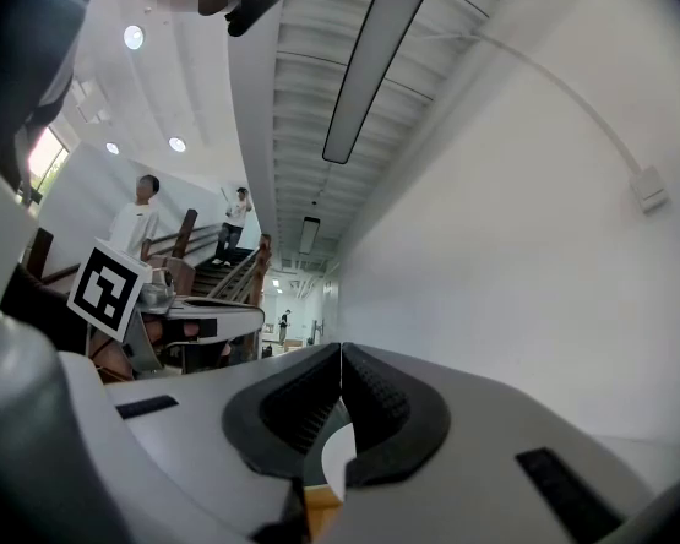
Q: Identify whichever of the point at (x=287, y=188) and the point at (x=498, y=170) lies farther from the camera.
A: The point at (x=287, y=188)
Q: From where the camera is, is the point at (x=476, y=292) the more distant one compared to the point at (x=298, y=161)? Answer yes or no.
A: No
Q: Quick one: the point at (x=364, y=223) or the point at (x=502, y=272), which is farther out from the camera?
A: The point at (x=364, y=223)
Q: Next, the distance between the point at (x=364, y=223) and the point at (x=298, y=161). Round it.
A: Roughly 101 cm
